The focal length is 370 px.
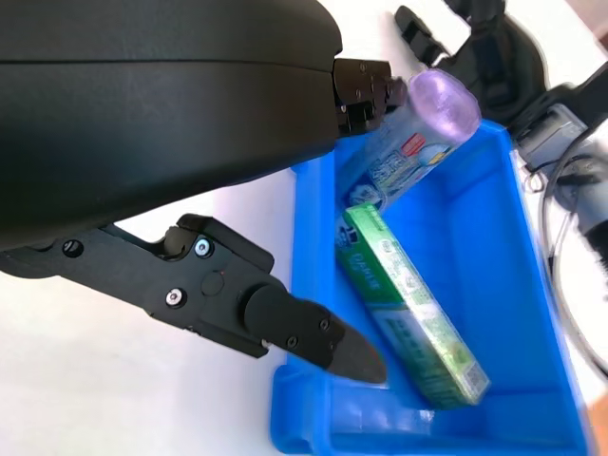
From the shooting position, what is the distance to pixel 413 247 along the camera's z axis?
32.9 cm

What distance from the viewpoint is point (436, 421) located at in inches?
10.64

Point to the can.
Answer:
(410, 144)

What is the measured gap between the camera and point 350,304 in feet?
0.919

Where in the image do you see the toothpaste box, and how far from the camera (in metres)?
[408, 302], 0.251 metres

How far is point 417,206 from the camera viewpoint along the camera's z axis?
349 millimetres
